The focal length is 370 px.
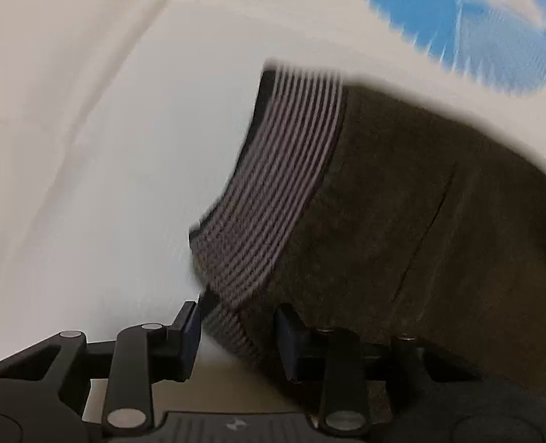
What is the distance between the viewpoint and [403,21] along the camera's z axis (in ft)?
0.969

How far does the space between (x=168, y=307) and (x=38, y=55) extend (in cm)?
21.9

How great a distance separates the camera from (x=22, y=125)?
0.209 meters

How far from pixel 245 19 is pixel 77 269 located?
221 millimetres

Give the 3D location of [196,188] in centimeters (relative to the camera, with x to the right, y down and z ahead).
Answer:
(-4.5, -1.9, 21.6)

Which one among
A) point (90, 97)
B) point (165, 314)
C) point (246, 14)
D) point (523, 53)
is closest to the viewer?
point (165, 314)

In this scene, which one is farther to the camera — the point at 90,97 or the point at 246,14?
the point at 246,14

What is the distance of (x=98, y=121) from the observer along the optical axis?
21.8cm

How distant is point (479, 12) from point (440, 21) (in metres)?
0.083

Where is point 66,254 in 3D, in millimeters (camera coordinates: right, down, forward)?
(-119, 19, 191)

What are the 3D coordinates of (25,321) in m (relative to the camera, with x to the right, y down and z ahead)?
(-0.143, 0.059, 0.177)

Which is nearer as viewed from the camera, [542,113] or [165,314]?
[165,314]

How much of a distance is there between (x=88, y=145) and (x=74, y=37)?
10.7 cm

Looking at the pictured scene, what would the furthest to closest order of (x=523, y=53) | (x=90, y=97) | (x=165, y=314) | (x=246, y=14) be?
(x=523, y=53), (x=246, y=14), (x=90, y=97), (x=165, y=314)

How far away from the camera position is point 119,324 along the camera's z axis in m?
0.187

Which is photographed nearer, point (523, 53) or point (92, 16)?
point (92, 16)

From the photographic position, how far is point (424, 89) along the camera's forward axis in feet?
0.895

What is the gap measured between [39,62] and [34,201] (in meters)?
0.119

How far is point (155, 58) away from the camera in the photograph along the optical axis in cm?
23.9

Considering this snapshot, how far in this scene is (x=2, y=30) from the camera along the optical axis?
0.754ft

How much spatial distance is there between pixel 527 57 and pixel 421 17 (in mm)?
152

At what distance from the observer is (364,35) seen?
11.00 inches

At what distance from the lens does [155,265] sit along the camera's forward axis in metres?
0.199
